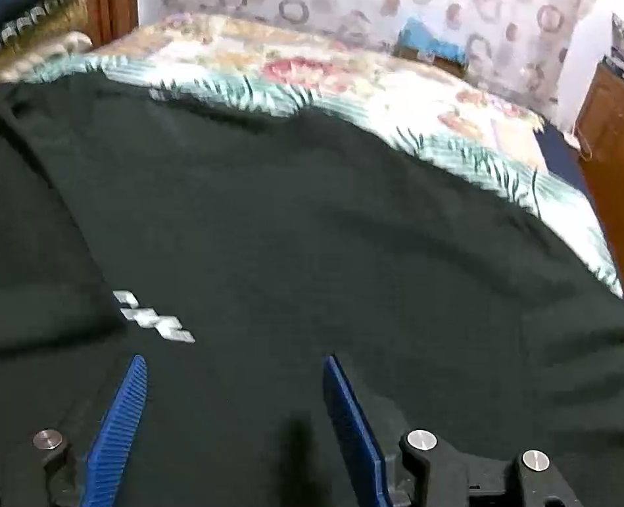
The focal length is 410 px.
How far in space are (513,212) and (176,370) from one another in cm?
23.7

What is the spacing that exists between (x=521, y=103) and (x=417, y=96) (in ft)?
3.508

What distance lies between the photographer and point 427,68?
1.311 metres

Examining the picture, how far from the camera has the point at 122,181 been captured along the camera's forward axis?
0.748 ft

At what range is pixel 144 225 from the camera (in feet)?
0.682

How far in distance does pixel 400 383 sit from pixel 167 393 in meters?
0.097

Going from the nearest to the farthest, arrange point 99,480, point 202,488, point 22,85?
point 99,480
point 202,488
point 22,85

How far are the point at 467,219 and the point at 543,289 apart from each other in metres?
0.065

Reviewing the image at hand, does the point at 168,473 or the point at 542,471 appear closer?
the point at 542,471

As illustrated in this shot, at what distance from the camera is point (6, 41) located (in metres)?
0.247

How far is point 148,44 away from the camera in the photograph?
1078mm

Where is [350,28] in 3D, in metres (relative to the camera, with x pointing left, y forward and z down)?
(-0.230, 1.841, -1.093)

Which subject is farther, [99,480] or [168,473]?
[168,473]

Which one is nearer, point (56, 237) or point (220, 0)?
point (56, 237)

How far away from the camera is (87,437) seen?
0.238ft

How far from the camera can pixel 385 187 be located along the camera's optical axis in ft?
0.851

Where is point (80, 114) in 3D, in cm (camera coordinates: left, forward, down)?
(16.9, 26.7, -10.8)

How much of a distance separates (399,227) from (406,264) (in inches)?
1.11

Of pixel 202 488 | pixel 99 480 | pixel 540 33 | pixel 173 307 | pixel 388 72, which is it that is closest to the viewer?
pixel 99 480

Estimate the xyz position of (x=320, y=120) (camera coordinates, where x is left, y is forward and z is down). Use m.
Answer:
(-0.008, 0.284, -0.093)

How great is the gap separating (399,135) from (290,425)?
260 millimetres

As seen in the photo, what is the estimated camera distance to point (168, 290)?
0.183 metres

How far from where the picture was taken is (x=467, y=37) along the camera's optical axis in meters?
1.713
